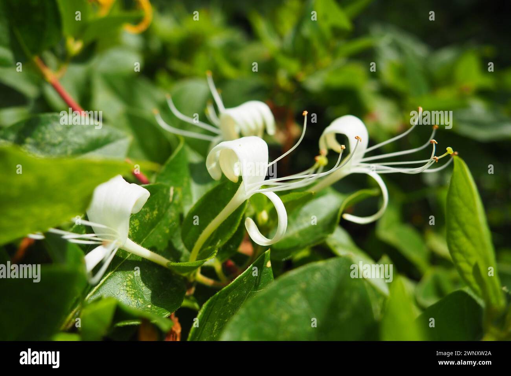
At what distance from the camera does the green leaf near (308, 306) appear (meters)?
0.134 meters.

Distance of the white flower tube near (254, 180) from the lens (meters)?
0.155 meters.

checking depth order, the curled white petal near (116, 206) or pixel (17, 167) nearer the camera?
Pixel (17, 167).

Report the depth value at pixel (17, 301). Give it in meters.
0.134 meters.

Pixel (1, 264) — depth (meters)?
0.158 meters.

